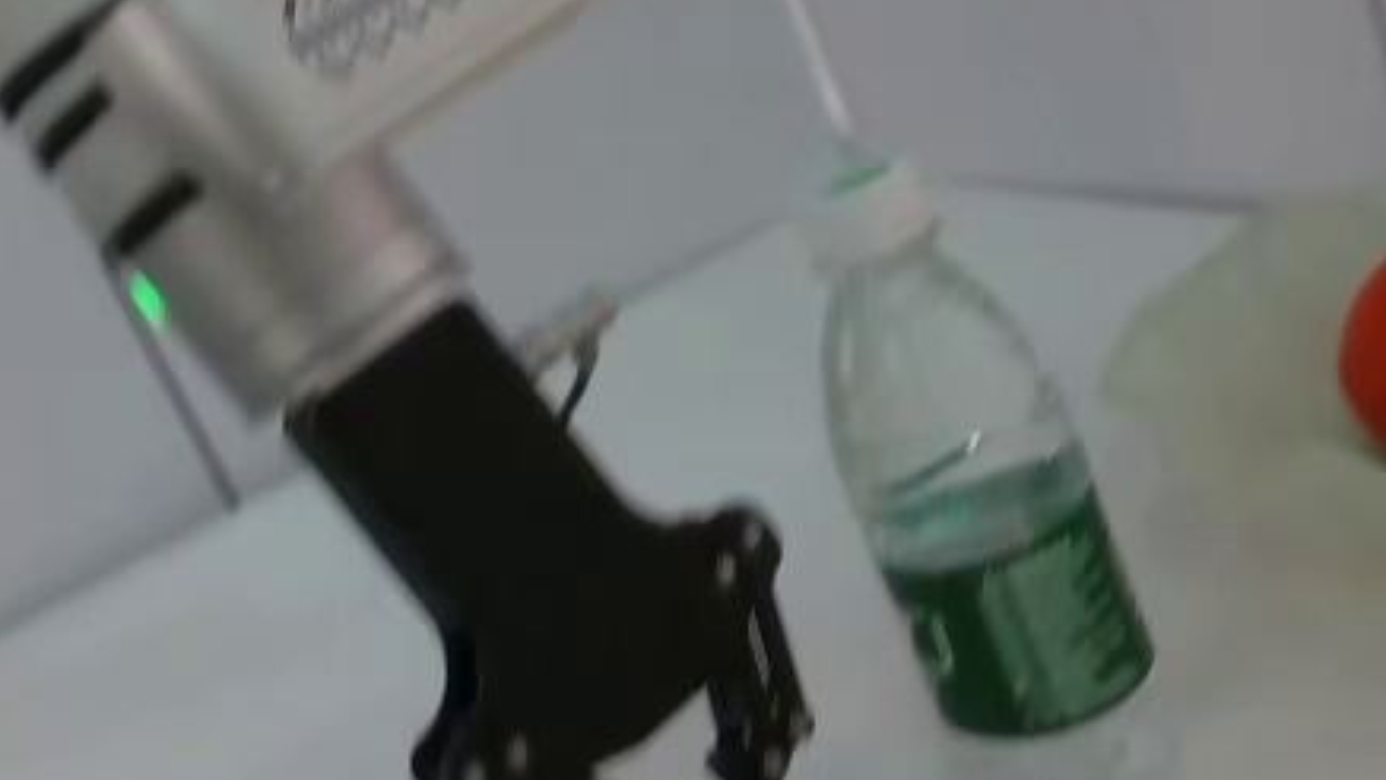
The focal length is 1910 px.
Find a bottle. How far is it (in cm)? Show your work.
Position in the image: (953, 439)
Endpoints: (871, 532), (1082, 454)
Size in pixels = √((1082 - 871)² + (532 - 454)²) = 225 px
Real size ≈ 5.5 cm
Depth = focal length × real size / size in pixels = 1910 × 5.5 / 225 = 46.7 cm
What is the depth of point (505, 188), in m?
1.031
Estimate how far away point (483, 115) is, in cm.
101.9
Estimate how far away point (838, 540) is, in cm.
69.3
